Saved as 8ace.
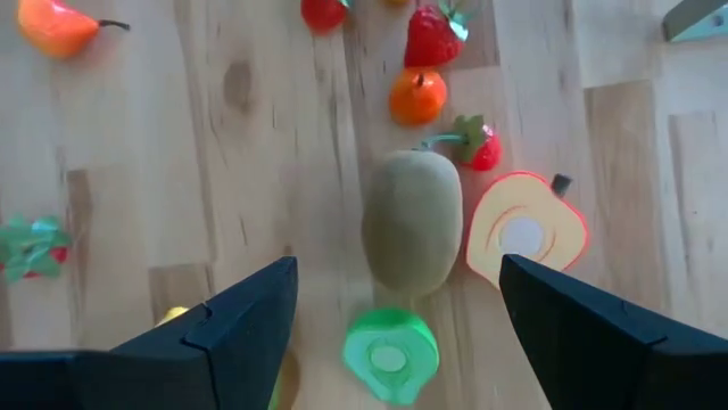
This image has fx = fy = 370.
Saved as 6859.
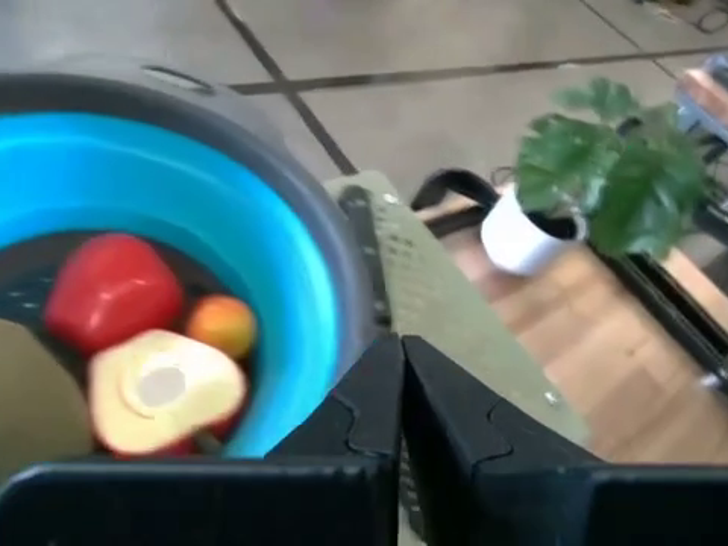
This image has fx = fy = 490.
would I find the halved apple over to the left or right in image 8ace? right
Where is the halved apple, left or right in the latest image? left
